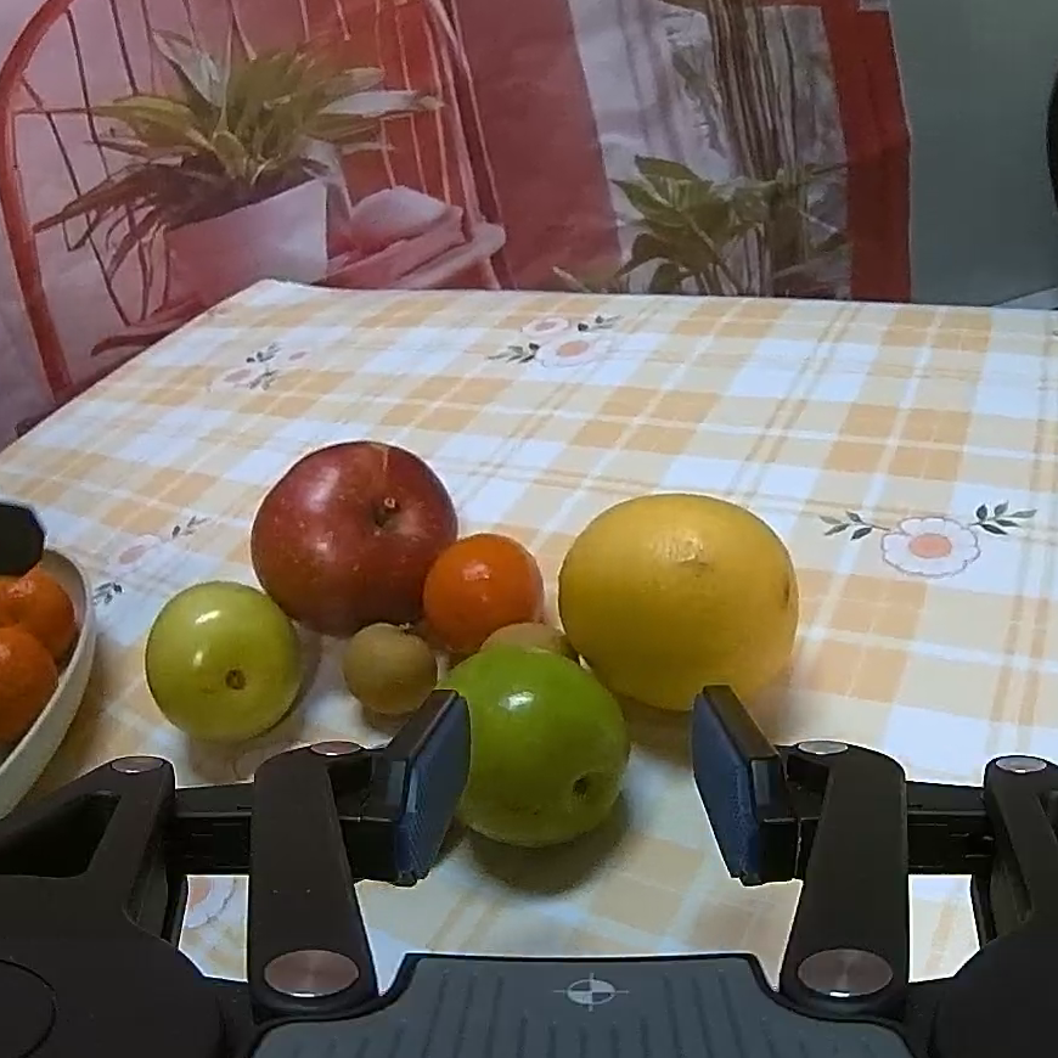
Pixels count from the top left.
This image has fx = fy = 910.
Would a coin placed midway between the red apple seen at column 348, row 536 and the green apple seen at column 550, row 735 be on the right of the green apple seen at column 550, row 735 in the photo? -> No
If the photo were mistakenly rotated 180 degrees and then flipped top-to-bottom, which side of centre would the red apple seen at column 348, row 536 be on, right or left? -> Right
